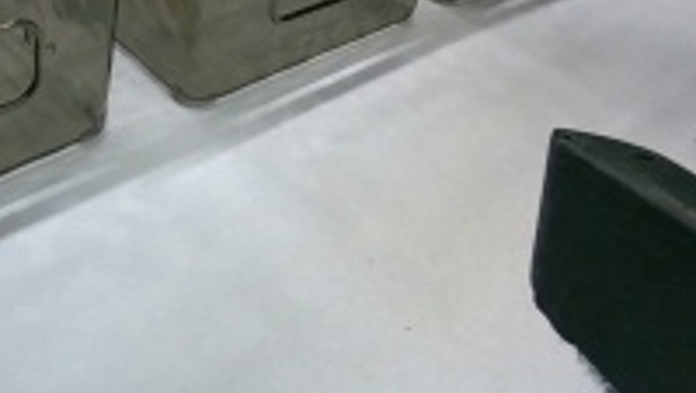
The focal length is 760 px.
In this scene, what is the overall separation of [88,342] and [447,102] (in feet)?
0.643

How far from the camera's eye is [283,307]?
0.780ft

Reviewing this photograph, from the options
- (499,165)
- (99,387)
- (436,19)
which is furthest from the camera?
(436,19)

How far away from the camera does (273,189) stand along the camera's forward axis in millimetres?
274

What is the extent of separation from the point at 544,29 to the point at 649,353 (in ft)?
1.149

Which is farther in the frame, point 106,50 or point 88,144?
point 88,144

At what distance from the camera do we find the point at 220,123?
292 millimetres

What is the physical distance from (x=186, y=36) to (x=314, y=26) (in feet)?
0.219

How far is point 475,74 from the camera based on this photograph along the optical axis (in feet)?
1.198

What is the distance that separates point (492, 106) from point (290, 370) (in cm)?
17.6

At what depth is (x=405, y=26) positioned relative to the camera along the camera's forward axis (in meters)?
0.383

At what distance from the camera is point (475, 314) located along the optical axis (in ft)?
0.849

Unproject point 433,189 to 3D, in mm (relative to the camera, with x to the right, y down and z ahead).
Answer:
(31, -3, 298)

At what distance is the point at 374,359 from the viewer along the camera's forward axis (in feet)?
0.769

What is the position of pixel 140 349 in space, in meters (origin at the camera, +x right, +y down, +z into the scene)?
(-0.059, 0.044, 0.212)

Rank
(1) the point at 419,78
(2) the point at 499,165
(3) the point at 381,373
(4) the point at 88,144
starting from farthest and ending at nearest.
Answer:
1. (1) the point at 419,78
2. (2) the point at 499,165
3. (4) the point at 88,144
4. (3) the point at 381,373

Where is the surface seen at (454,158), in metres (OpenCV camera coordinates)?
(0.041, -0.016, 0.316)

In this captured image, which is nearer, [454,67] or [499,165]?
[499,165]

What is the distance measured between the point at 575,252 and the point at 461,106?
0.817ft

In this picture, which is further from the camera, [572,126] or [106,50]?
[572,126]

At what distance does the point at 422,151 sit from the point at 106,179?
12.8 centimetres

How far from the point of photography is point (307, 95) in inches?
12.56

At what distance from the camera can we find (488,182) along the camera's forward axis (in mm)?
311
